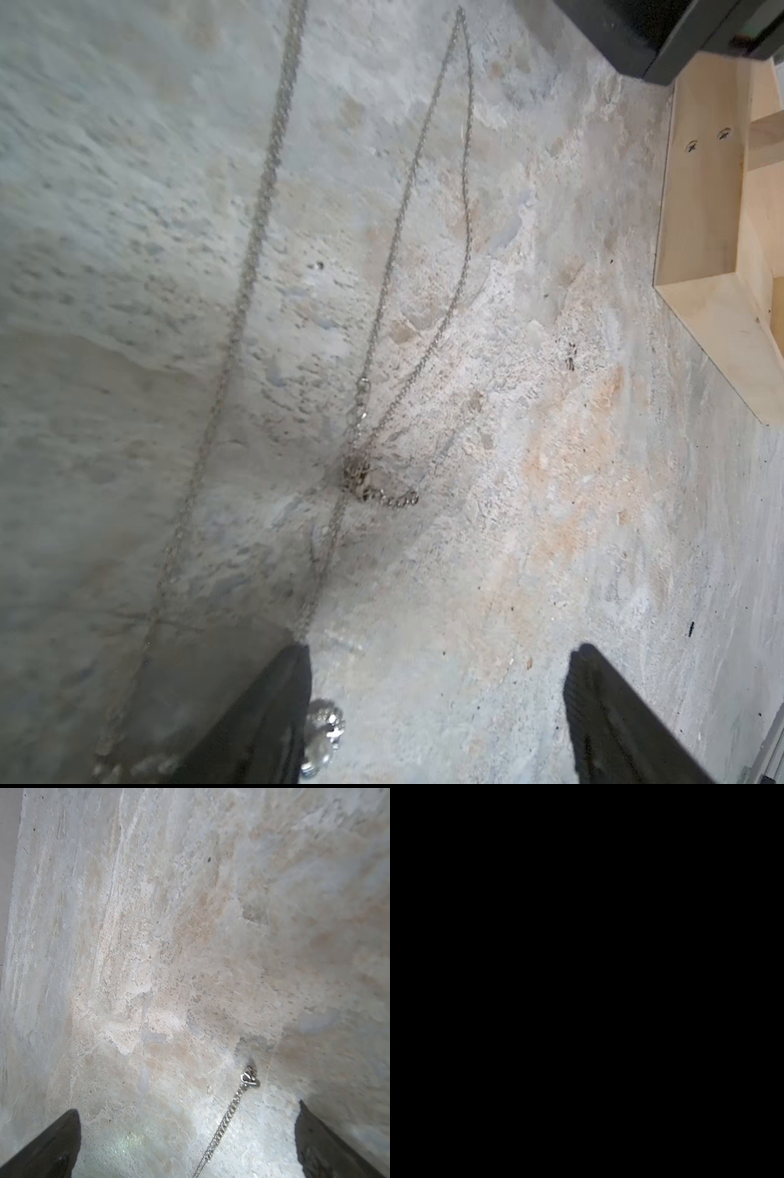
Question: Determine how far the end effector tips are from the pale wooden jewelry display stand seen at (725, 270). Give it in cm. Roughly is fine. Tell me briefly.
Answer: 22 centimetres.

Question: sideways + vertical offset from gripper axis to the sparkling bead seen at (320, 744)
Give it in cm. Roughly is fine. Tell me briefly.
Answer: About 3 centimetres to the left and 2 centimetres down.

